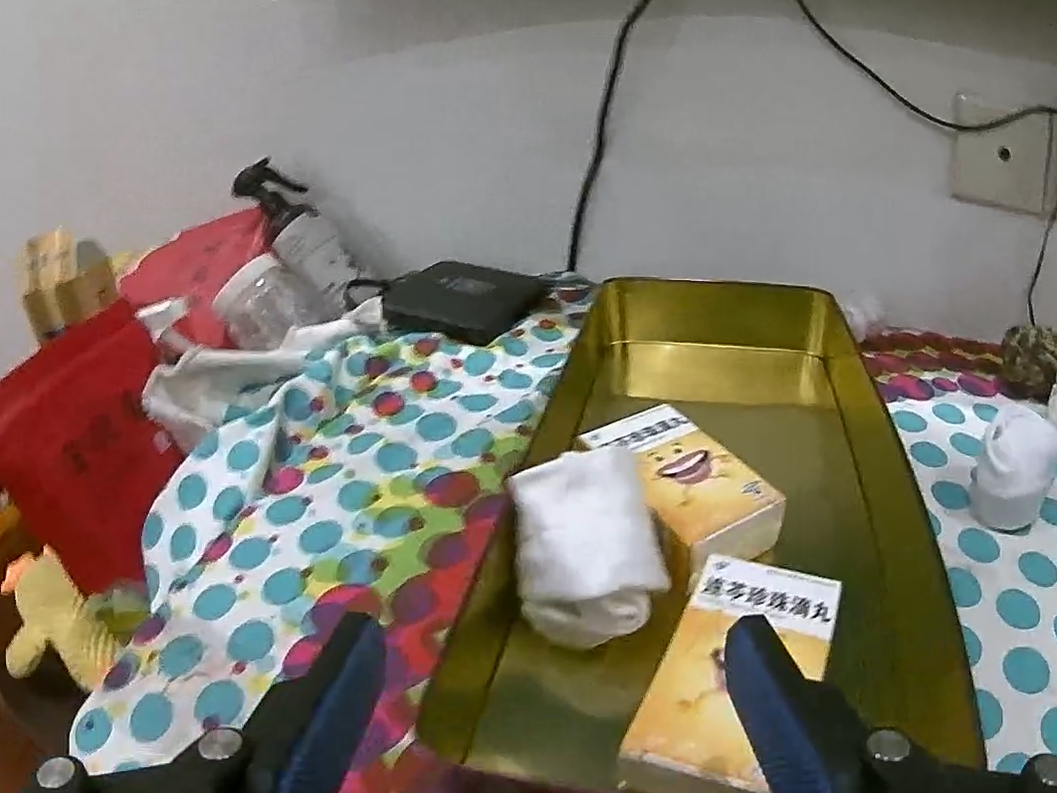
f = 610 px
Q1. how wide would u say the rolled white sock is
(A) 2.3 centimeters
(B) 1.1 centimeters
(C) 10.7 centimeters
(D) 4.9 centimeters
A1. D

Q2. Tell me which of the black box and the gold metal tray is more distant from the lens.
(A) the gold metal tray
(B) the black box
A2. B

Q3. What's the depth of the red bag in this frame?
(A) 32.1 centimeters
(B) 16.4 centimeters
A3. A

